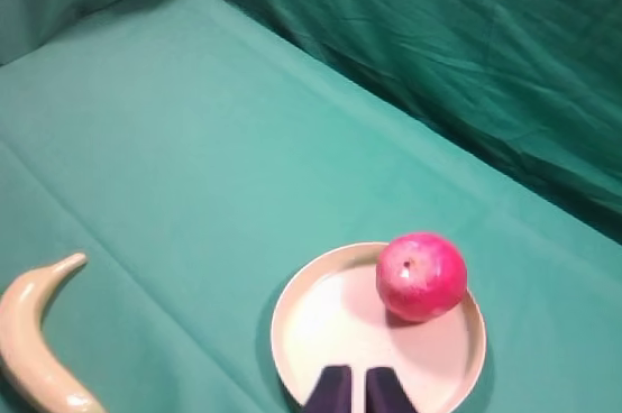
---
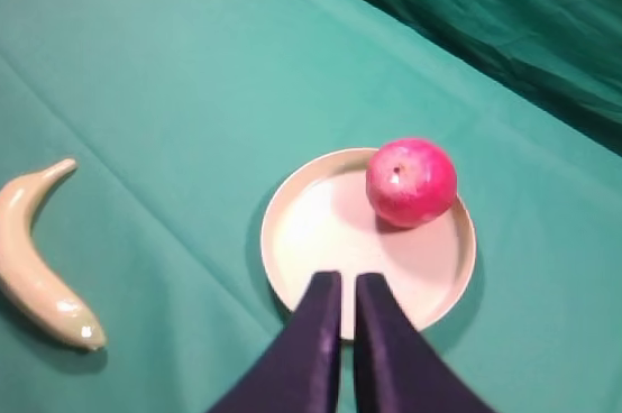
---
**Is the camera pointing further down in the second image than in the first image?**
Yes

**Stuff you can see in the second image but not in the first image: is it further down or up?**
Down

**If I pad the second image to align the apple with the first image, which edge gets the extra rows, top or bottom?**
Top

